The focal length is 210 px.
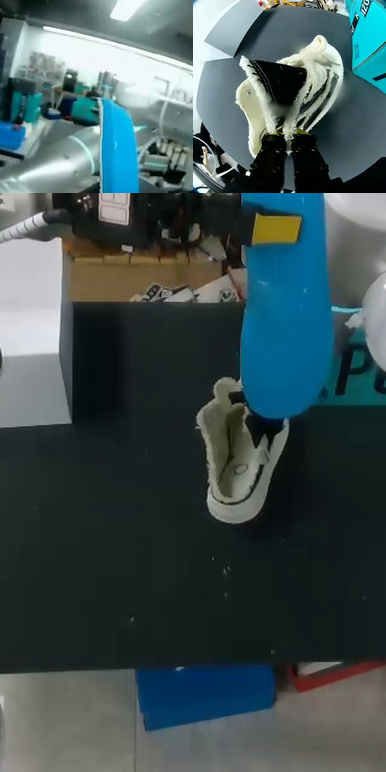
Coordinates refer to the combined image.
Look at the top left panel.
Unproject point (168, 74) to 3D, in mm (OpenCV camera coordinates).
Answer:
(1838, -570, 5125)

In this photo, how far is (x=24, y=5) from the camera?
4.716 m

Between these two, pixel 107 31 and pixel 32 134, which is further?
pixel 107 31

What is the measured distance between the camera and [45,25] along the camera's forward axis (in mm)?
4873

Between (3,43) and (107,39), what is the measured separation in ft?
11.793

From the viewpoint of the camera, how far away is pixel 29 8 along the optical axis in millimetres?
4740

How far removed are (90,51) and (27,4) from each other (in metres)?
2.050

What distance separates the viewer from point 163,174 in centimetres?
219.1

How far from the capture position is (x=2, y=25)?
478.2 centimetres

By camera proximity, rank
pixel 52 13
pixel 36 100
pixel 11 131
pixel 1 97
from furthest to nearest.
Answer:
pixel 52 13, pixel 36 100, pixel 1 97, pixel 11 131

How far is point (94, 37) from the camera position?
4.957 meters

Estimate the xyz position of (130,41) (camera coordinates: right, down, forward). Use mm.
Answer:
(785, -1332, 4853)

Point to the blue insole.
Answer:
(117,178)

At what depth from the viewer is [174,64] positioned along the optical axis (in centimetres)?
511.7

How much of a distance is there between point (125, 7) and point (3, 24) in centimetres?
359.3

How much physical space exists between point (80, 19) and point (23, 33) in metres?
1.488

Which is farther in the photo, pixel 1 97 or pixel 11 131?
pixel 1 97

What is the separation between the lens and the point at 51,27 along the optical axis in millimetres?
4929
